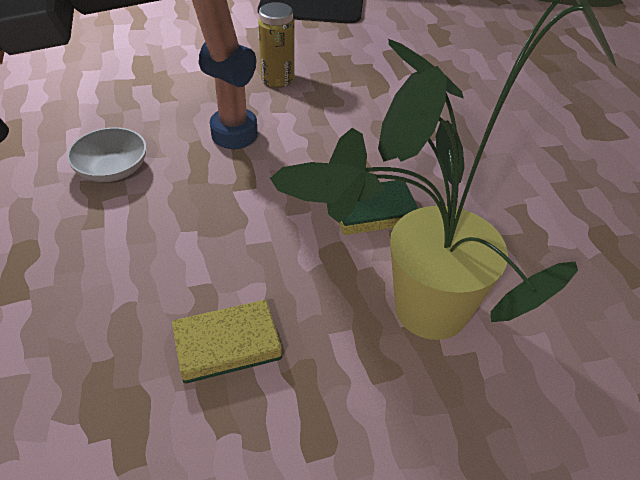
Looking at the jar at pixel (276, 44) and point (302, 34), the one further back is point (302, 34).
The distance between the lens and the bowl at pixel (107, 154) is 936 millimeters.
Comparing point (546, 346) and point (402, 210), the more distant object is point (402, 210).
